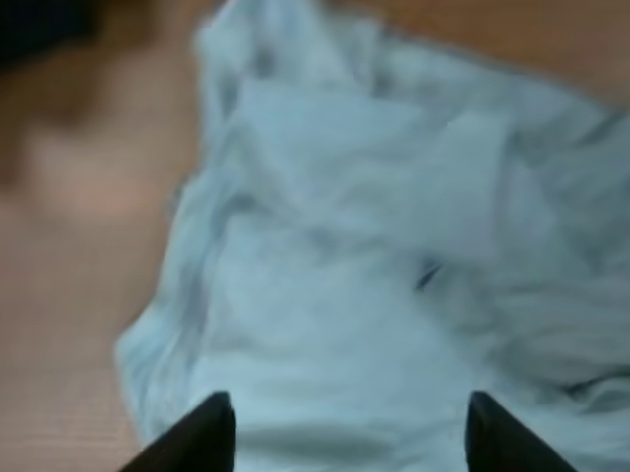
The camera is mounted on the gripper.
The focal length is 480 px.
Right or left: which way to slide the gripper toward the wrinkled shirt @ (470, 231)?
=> right
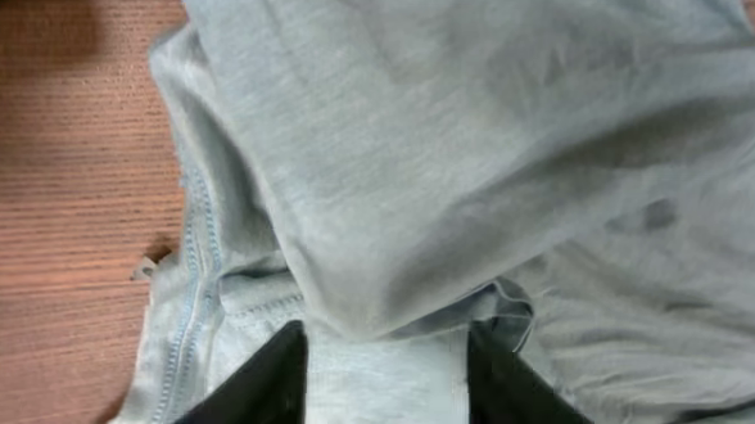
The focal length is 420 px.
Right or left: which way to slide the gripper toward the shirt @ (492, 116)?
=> right
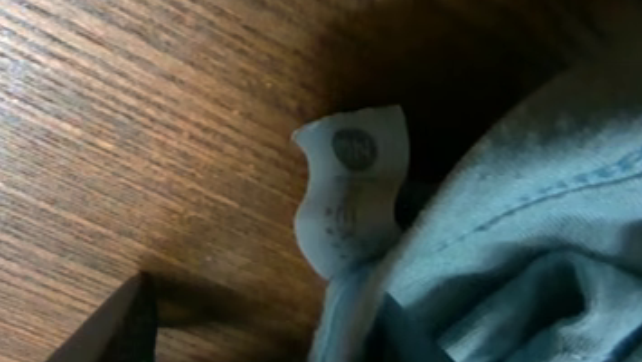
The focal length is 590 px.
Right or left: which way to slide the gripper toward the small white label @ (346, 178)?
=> right
